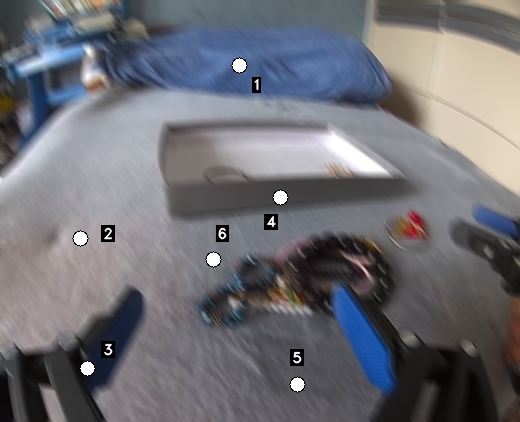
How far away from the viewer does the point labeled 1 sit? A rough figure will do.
It's about 0.89 m away.

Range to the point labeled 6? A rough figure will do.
Approximately 0.18 m.

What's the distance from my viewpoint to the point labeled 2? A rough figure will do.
0.18 m, roughly.

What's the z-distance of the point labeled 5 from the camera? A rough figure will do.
Roughly 0.11 m.

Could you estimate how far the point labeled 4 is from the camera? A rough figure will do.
Roughly 0.24 m.

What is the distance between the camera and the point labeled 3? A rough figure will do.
About 0.05 m from the camera.

